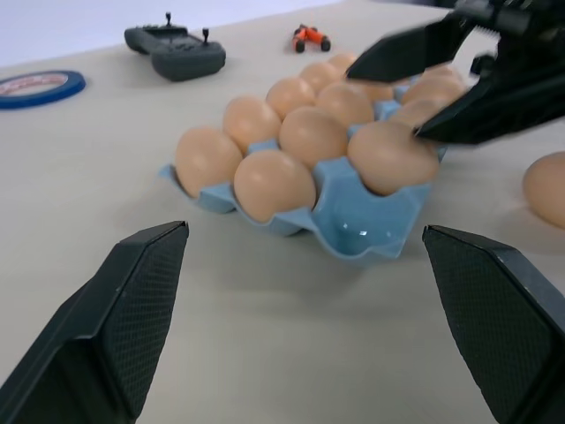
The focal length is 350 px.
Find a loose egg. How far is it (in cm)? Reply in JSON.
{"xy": [545, 188], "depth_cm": 16.8}
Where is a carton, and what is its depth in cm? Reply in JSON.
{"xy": [353, 238], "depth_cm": 16.4}
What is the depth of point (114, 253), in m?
0.07
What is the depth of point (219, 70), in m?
0.42
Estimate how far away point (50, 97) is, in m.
0.37
